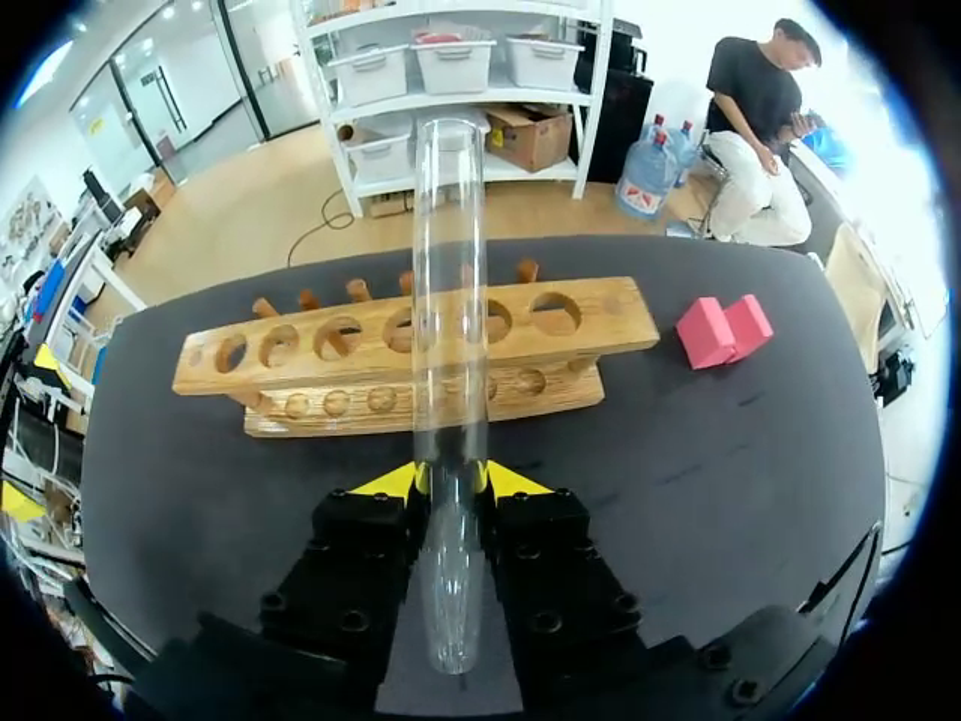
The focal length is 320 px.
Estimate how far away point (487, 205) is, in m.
1.437
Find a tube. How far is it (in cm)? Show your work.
Pixel: (448, 349)
Endpoints: (413, 396), (485, 396)
Apparent size = 485 − 413 = 72 px
True size ≈ 2.2 cm
Distance from the camera = focal length × true size / apparent size = 320 × 2.2 / 72 = 9.8 cm
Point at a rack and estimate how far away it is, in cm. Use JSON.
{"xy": [505, 90], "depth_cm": 92.7}
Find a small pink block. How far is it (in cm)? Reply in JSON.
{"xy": [706, 334], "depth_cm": 17.9}
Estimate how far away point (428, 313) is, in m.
0.097
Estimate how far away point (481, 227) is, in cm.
10.2
